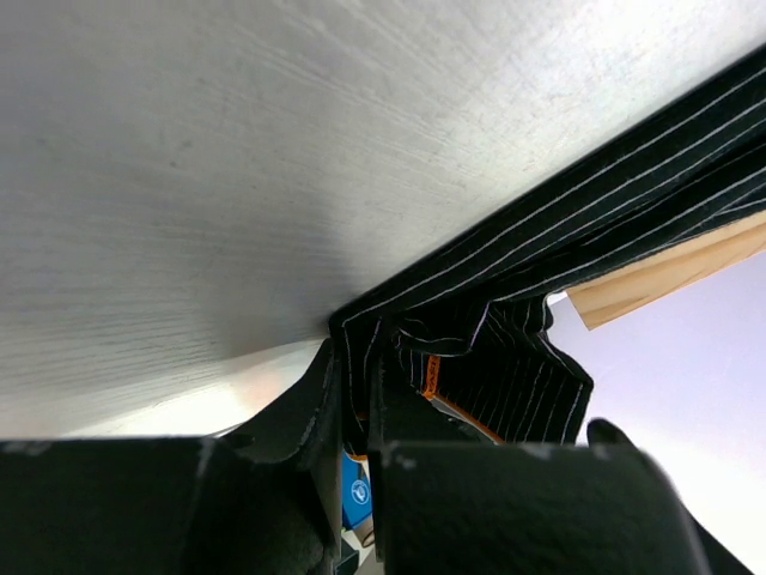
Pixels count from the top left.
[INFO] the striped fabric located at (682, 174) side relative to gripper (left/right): Right
